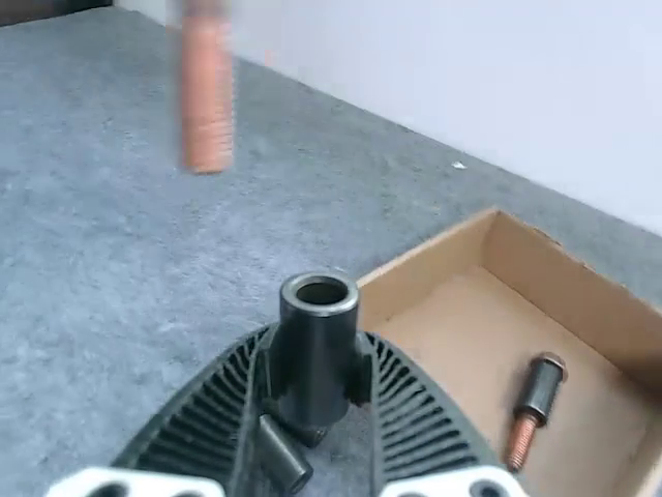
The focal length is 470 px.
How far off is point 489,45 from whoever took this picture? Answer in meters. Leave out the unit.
0.419
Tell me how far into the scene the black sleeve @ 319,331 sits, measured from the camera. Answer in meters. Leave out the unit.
0.106
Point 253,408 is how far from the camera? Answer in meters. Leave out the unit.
0.095
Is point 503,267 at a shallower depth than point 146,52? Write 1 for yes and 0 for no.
1
